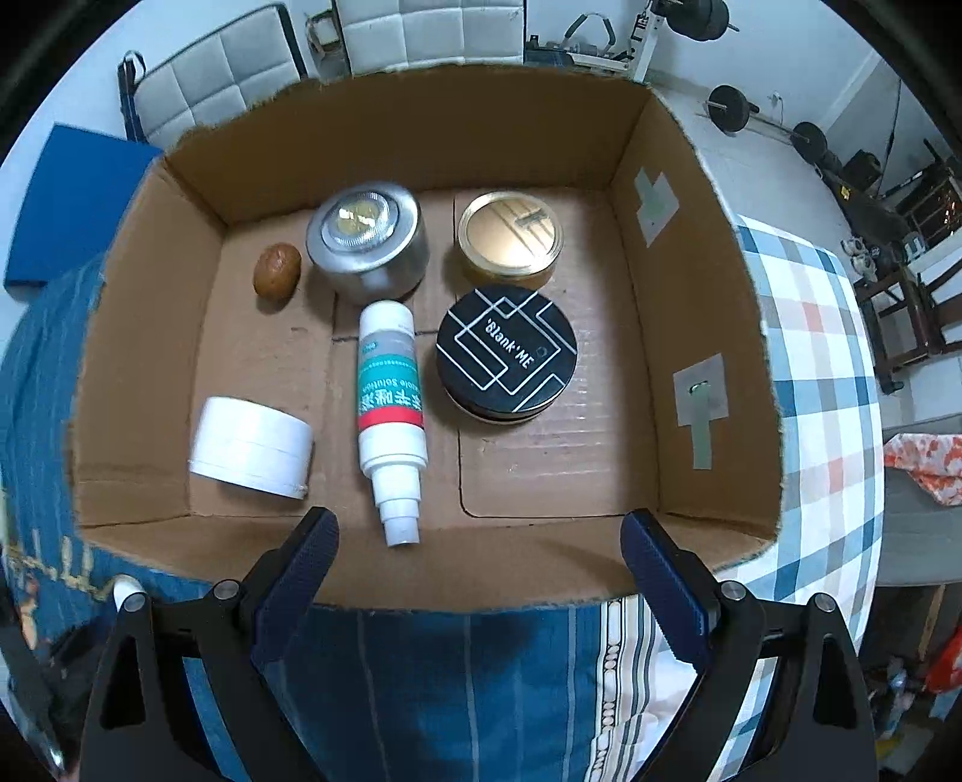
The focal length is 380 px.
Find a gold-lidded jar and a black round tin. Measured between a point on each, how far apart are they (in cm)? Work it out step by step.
Gold-lidded jar: pixel (511, 238), depth ≈ 20.2 cm
Black round tin: pixel (505, 355), depth ≈ 18.8 cm
Gap across the image ≈ 7.2 cm
Depth gap = 20.2 − 18.8 = 1.4 cm
Total distance = √(gap across the image² + depth gap²) = √(7.2² + 1.4²) = 7.3 cm
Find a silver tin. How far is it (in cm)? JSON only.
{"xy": [367, 241], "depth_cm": 17.7}
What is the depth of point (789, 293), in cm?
23.1
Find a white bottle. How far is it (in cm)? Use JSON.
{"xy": [391, 415], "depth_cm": 17.1}
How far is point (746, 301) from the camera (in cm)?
12.0
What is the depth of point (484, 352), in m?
0.188
